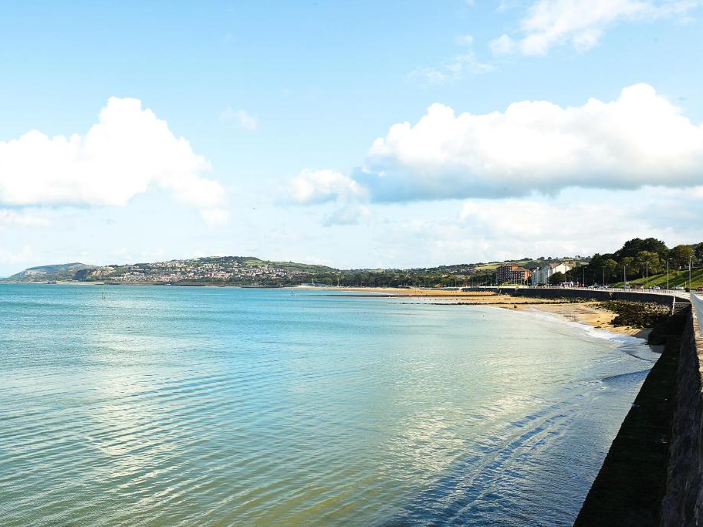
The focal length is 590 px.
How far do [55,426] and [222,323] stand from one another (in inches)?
2060

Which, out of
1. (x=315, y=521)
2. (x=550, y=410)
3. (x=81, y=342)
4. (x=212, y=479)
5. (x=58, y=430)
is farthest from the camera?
(x=81, y=342)

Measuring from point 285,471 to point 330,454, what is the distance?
169 centimetres

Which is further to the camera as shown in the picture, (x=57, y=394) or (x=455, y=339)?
(x=455, y=339)

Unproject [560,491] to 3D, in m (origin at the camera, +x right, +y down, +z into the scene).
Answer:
(4.20, 4.60, 12.06)

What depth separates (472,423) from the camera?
58.6 ft

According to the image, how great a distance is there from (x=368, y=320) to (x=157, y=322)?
26.6 meters

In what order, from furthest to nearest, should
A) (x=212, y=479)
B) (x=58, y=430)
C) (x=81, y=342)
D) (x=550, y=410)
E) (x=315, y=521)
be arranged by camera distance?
(x=81, y=342) → (x=550, y=410) → (x=58, y=430) → (x=212, y=479) → (x=315, y=521)

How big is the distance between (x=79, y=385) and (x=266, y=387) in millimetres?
7981

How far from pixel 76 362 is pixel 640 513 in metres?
31.1

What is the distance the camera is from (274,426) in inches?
684

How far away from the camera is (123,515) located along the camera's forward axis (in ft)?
35.1

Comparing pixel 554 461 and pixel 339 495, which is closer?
pixel 339 495

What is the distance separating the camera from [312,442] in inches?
616

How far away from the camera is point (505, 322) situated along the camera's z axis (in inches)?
2756

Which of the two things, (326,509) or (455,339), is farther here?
(455,339)

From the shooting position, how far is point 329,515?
10.9 m

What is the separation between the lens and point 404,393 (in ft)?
75.7

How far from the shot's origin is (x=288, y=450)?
1480 centimetres

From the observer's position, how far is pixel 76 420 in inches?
705

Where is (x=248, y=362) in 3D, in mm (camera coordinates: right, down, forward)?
(-5628, 5425, 32433)

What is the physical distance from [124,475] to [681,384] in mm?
13321

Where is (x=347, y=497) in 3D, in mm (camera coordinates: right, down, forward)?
(-79, 4652, 11812)
